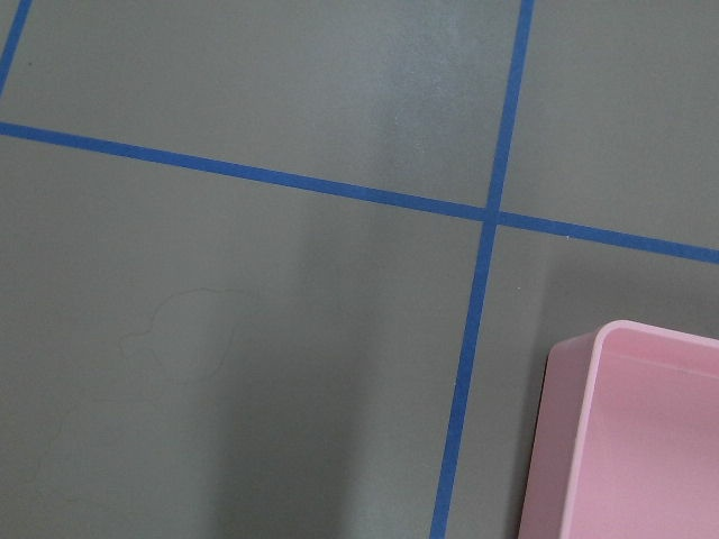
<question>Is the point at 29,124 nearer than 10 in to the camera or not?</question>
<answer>no</answer>
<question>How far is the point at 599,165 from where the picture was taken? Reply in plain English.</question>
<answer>Around 15.2 in.</answer>
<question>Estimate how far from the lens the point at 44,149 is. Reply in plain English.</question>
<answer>Around 16.0 in.</answer>
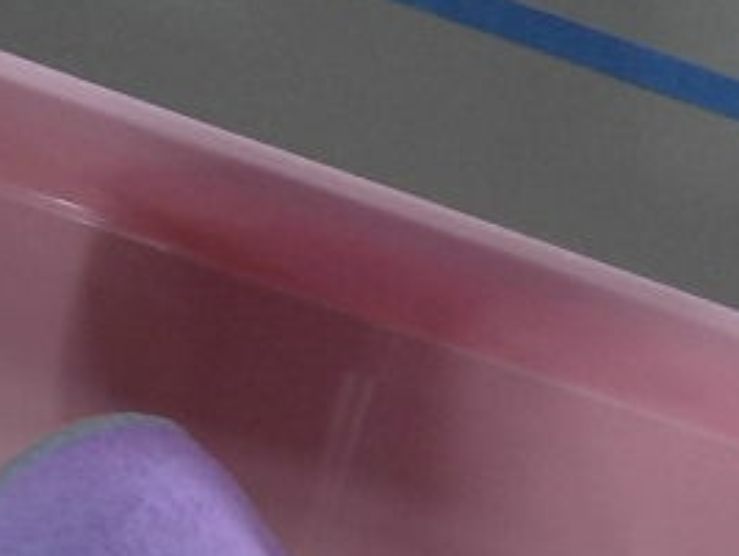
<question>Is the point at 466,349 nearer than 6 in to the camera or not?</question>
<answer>no</answer>
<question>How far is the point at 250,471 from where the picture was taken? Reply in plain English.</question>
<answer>Around 12.5 in.</answer>
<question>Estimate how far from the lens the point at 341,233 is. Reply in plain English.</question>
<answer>Around 10.0 in.</answer>
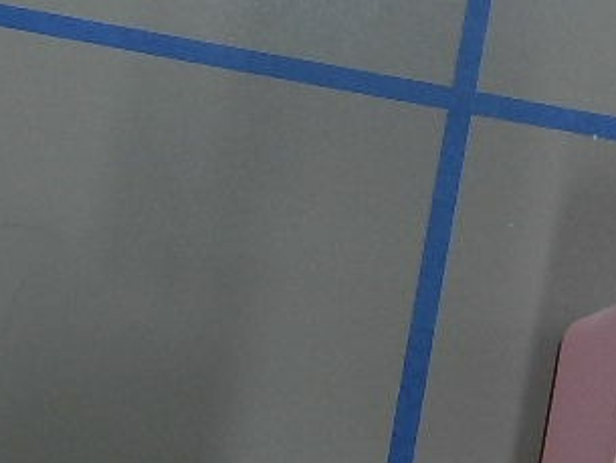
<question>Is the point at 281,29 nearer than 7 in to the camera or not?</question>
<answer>no</answer>
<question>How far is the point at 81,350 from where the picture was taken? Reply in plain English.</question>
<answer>Around 15.1 in.</answer>
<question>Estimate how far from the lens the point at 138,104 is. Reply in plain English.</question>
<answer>Around 15.7 in.</answer>
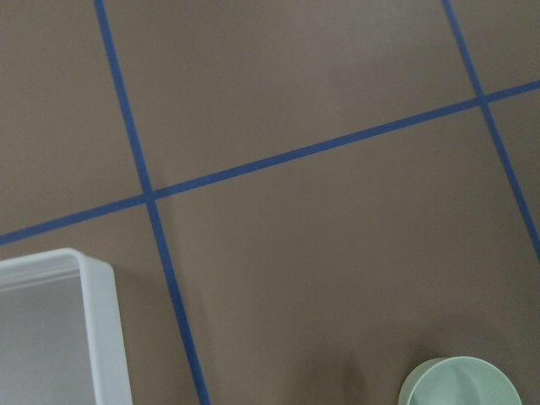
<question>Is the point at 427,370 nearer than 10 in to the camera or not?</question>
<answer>no</answer>
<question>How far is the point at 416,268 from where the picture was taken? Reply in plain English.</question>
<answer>Around 16.7 in.</answer>
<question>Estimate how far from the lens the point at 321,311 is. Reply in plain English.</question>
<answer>Around 16.1 in.</answer>
